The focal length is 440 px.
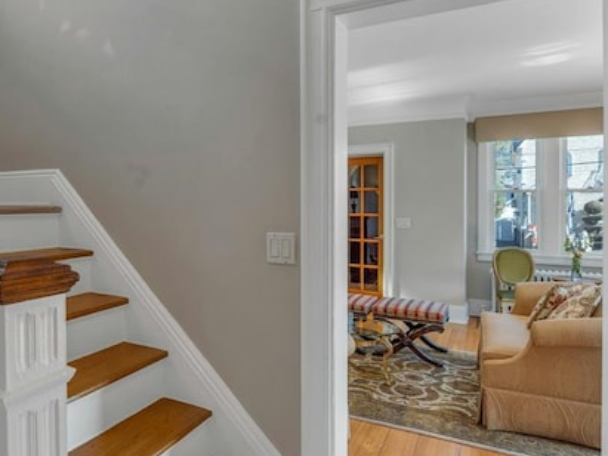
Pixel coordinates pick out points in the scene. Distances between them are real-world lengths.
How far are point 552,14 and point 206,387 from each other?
10.1 feet

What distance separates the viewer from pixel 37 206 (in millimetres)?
2029

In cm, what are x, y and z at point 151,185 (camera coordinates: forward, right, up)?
(185, -67, 19)

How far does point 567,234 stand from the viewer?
17.3 feet

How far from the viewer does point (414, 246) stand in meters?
5.43

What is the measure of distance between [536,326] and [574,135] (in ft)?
10.7

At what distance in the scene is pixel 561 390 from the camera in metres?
2.59

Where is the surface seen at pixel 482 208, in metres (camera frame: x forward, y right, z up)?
(5.49, 2.14, 0.25)

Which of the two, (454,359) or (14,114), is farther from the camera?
(454,359)

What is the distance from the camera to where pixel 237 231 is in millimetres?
1688

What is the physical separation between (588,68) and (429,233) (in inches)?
86.4

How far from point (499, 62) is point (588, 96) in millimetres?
1612

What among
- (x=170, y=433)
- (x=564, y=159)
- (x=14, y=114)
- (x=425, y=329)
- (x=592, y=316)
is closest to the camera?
(x=170, y=433)

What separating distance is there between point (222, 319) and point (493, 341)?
195 cm

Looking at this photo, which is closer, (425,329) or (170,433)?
(170,433)

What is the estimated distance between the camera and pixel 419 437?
8.58 feet

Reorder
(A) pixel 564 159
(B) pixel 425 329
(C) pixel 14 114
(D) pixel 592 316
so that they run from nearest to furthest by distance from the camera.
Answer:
(C) pixel 14 114, (D) pixel 592 316, (B) pixel 425 329, (A) pixel 564 159

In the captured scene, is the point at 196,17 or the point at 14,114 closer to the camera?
the point at 196,17

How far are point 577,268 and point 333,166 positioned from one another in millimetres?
4554

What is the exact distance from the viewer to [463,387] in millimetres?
3342

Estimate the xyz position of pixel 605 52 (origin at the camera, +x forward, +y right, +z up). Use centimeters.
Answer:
(132, 86, 50)

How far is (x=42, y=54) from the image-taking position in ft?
6.85

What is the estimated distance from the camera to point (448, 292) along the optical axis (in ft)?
17.3
